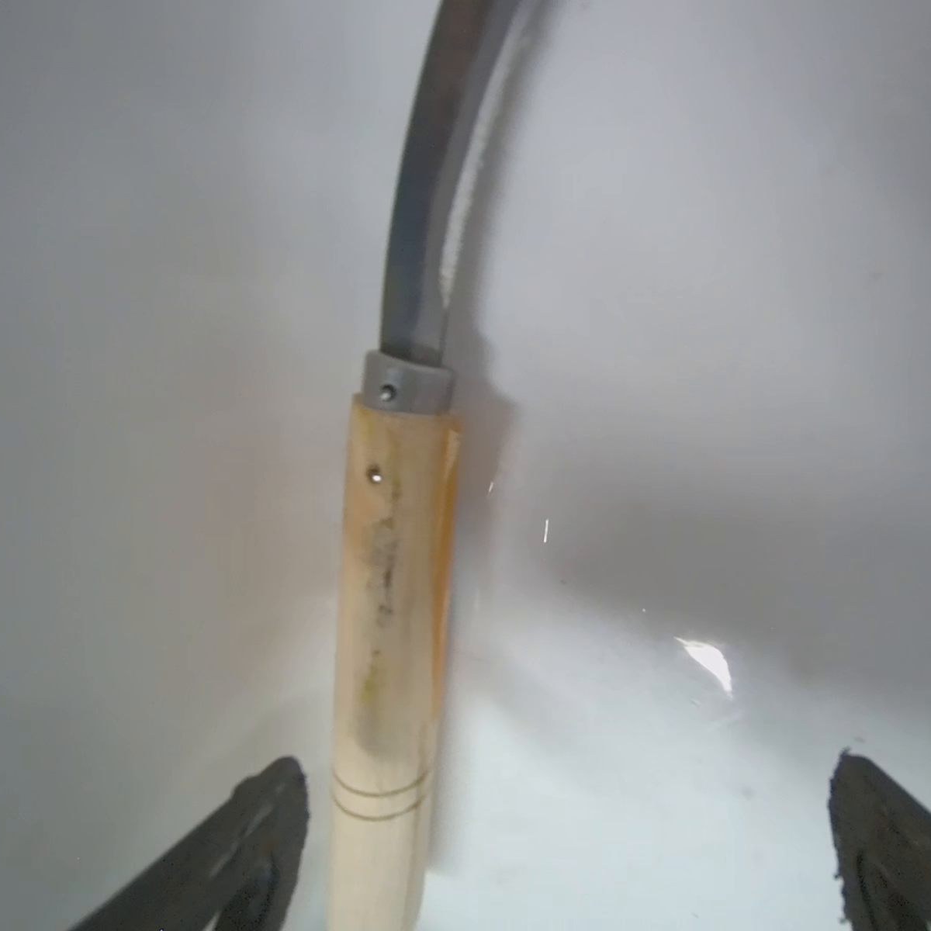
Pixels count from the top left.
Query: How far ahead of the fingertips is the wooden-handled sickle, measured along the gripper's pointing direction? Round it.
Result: 3 cm.
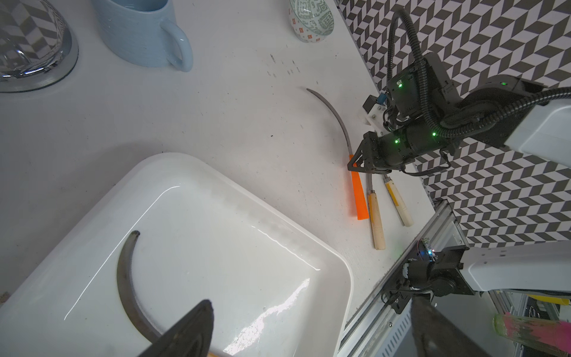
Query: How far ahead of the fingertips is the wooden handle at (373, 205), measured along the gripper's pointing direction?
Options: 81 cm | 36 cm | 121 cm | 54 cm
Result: 36 cm
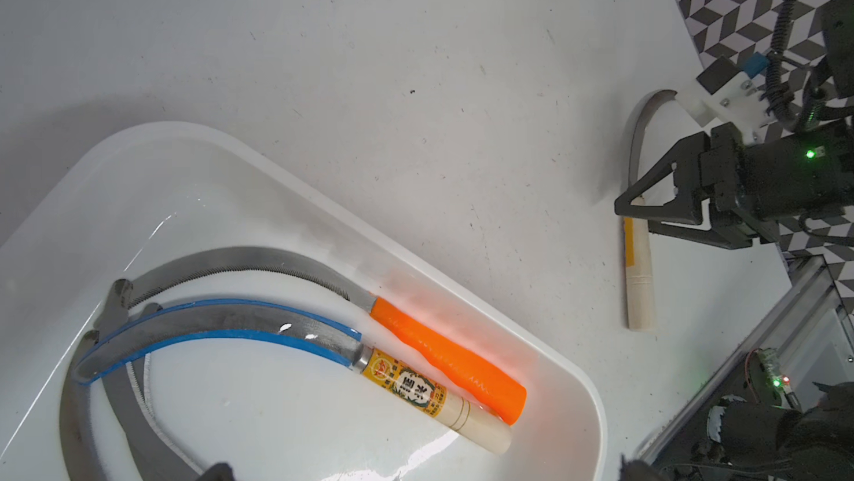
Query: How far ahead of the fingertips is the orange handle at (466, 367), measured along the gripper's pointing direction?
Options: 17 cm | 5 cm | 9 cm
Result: 17 cm
